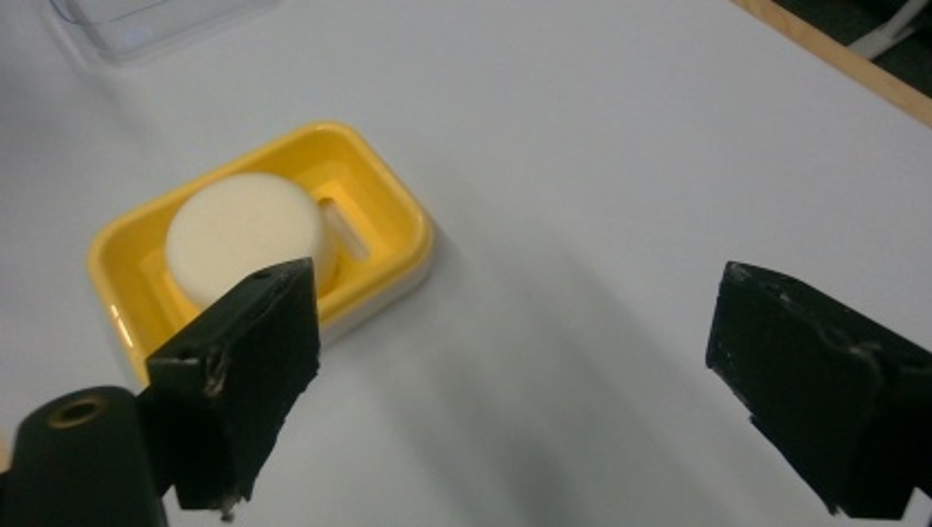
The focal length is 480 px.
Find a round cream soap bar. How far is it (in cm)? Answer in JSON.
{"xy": [247, 225], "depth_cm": 19.3}
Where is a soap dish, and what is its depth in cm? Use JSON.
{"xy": [322, 157], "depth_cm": 24.3}
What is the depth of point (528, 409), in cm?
21.3
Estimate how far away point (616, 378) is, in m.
0.222
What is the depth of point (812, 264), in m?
0.258
